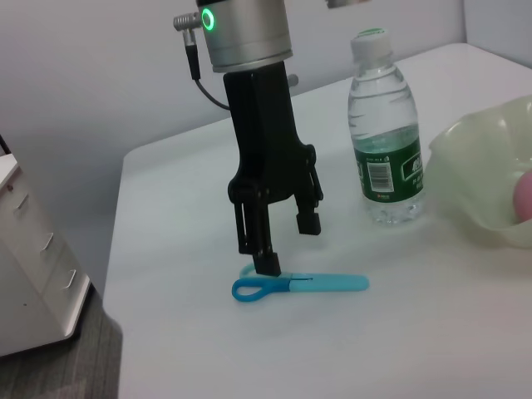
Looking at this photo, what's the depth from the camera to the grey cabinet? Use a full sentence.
The photo places the grey cabinet at a depth of 1.526 m.
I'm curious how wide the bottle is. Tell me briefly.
The bottle measures 0.059 m across.
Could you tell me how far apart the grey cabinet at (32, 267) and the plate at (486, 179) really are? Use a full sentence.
Measured point to point, the grey cabinet and the plate are 1.404 m apart.
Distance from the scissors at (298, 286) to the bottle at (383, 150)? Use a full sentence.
The Euclidean distance from the bottle to the scissors measures 0.141 m.
